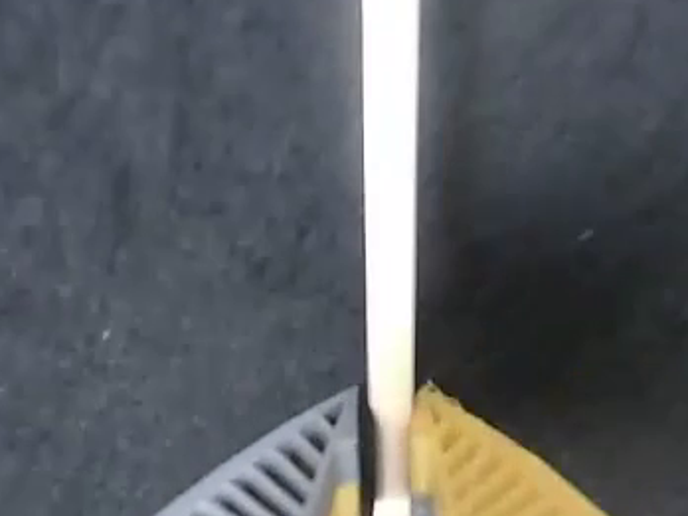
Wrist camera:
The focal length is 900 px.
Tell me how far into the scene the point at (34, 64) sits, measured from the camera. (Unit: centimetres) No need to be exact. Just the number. 11
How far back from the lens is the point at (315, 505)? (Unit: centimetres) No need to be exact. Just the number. 10
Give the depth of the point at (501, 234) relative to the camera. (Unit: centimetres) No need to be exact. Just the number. 11
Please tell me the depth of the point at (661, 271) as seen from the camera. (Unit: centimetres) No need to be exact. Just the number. 12
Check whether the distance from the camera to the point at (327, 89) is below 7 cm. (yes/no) no
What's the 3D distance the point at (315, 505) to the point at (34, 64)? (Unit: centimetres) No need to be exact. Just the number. 6
